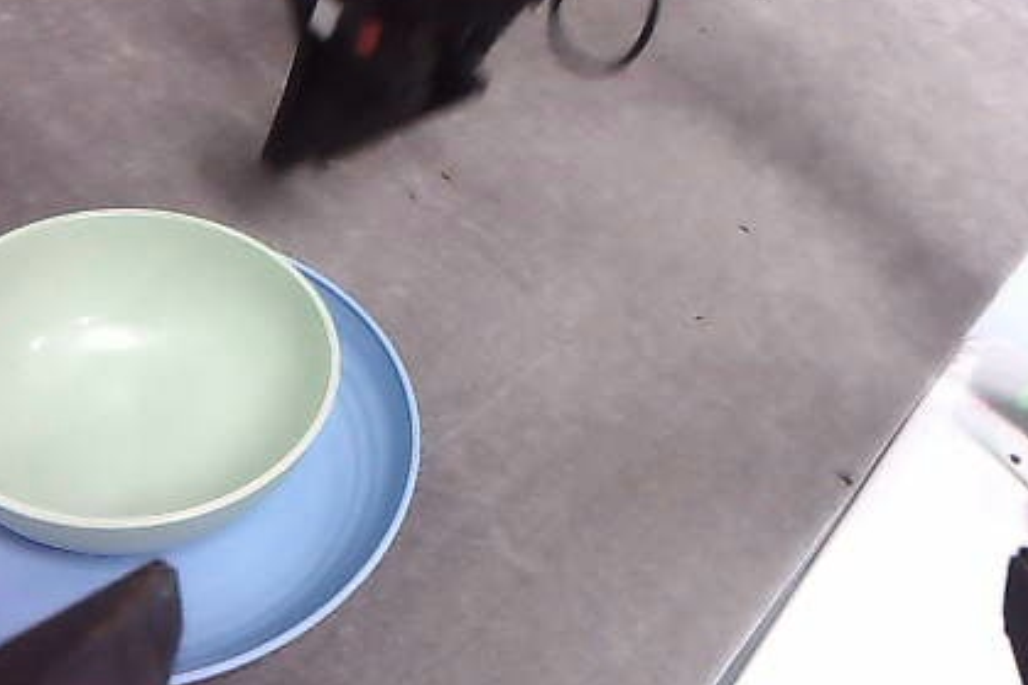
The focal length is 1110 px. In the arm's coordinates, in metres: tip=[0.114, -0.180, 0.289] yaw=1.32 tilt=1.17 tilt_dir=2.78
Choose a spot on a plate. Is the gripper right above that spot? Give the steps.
Plate: at (347, 514)
Going straight down, the gripper lands: below the picture
Offset right in the picture: about -0.035 m
Offset up in the picture: about 0.182 m
Picture right, in the arm's axes = (cos(yaw), sin(yaw)) = (cos(1.32), sin(1.32)) = (0.248, 0.969)
Picture up, in the arm's axes = (-sin(yaw), cos(yaw)) = (-0.969, 0.248)
Move = offset right * picture right + offset up * picture up = -0.035 * (0.248, 0.969) + 0.182 * (-0.969, 0.248) = (-0.185, 0.011) m
Target = tip + move = (0.114, -0.180) + (-0.185, 0.011) = (-0.071, -0.169) m
Length of the move = sqrt((-0.185)^2 + 0.011^2) = 0.185 m
Lined up (within 0.02 m)? 0.185 >= 0.02, so no
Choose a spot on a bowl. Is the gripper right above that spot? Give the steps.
Bowl: at (116, 367)
Going straight down, the gripper lands: below the picture
Offset right in the picture: about -0.134 m
Offset up in the picture: about 0.238 m
Picture right, in the arm's axes = (cos(yaw), sin(yaw)) = (cos(1.32), sin(1.32)) = (0.248, 0.969)
Picture up, in the arm's axes = (-sin(yaw), cos(yaw)) = (-0.969, 0.248)
Move = offset right * picture right + offset up * picture up = -0.134 * (0.248, 0.969) + 0.238 * (-0.969, 0.248) = (-0.264, -0.071) m
Target = tip + move = (0.114, -0.180) + (-0.264, -0.071) = (-0.150, -0.251) m
Length of the move = sqrt((-0.264)^2 + (-0.071)^2) = 0.273 m
Lined up (within 0.02 m)? 0.273 >= 0.02, so no
